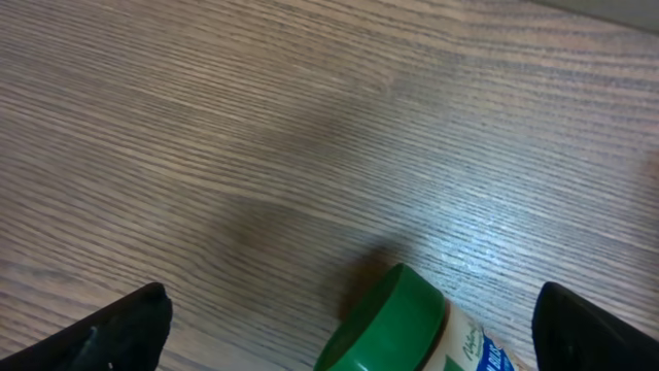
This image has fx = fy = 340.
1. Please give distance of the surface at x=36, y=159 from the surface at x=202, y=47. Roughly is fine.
13 centimetres.
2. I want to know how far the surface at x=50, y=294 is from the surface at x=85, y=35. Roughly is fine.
17 centimetres.
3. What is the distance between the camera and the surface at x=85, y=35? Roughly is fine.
23 centimetres.
